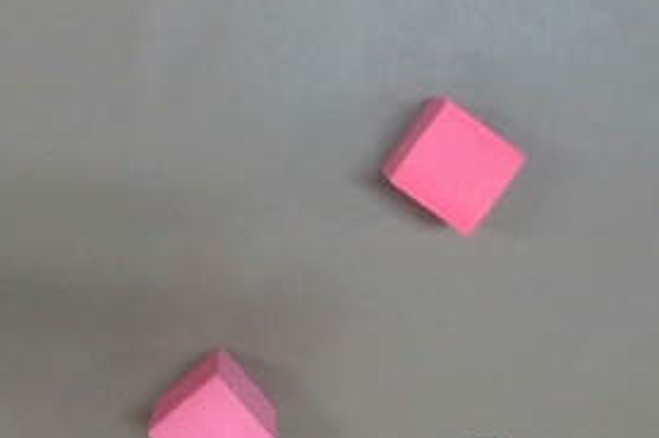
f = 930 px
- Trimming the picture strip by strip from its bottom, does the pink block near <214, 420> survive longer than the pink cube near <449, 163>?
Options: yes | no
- no
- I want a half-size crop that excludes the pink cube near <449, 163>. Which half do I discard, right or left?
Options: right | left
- right
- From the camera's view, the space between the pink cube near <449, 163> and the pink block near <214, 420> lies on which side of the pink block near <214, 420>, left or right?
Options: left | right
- right
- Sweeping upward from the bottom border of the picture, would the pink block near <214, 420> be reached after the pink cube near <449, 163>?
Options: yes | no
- no
